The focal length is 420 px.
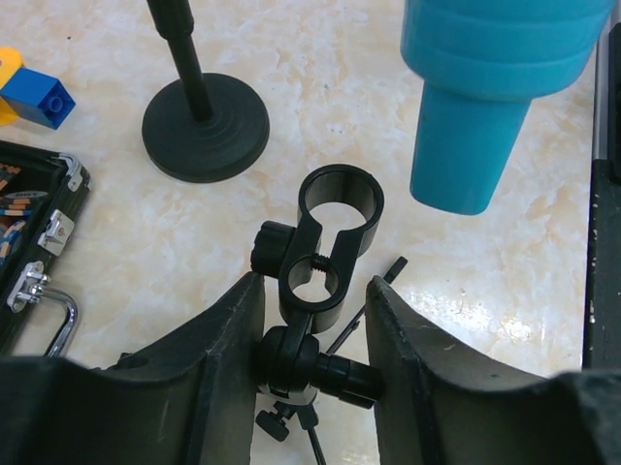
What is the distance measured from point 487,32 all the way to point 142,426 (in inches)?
2.82

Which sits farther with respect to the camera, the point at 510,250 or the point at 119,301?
the point at 510,250

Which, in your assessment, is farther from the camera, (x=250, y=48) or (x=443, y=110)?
(x=250, y=48)

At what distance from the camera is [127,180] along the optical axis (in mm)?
353

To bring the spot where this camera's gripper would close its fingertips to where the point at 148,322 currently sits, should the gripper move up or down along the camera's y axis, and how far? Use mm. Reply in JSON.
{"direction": "down", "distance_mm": 46}

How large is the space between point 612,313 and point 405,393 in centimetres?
32.0

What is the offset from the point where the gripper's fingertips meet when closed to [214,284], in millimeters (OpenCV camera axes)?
(-73, 20, 169)

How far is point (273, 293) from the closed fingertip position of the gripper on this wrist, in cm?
17.1

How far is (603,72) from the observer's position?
412mm

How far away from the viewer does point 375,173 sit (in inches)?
14.20

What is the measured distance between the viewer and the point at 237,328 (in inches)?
3.87

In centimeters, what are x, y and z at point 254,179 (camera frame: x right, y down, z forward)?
(-4.7, -4.5, 35.6)

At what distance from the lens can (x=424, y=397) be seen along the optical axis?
6.3 centimetres

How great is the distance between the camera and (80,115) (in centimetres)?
37.9

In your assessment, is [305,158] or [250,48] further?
[250,48]

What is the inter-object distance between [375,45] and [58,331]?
0.378 m

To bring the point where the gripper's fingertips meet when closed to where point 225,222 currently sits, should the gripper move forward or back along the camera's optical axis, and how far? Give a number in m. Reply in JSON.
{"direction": "forward", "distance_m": 0.190}

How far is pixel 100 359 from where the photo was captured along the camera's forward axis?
294mm

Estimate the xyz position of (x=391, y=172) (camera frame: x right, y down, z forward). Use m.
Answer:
(0.070, -0.051, 0.362)

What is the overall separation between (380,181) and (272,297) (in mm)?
135

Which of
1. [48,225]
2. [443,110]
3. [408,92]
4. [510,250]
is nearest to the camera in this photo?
[443,110]

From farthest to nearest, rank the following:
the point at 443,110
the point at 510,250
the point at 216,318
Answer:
the point at 510,250 → the point at 216,318 → the point at 443,110

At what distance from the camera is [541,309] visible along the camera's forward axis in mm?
316

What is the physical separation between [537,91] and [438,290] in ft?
0.880

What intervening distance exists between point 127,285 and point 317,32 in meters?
0.306

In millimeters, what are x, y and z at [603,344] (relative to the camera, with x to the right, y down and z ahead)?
(215, 82, 304)

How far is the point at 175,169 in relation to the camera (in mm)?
346
